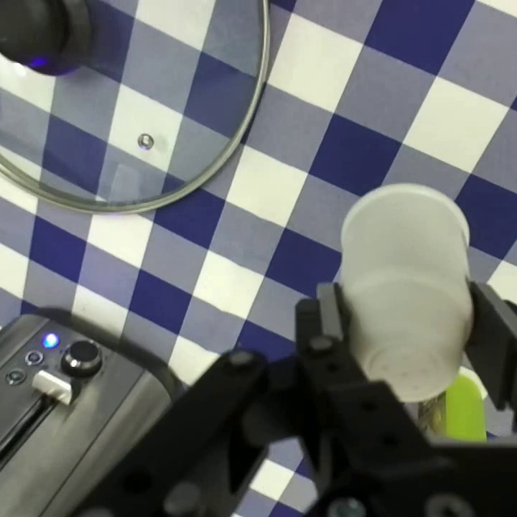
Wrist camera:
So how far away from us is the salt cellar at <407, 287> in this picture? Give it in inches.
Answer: 5.8in
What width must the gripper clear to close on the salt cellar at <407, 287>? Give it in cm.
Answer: 3.7cm
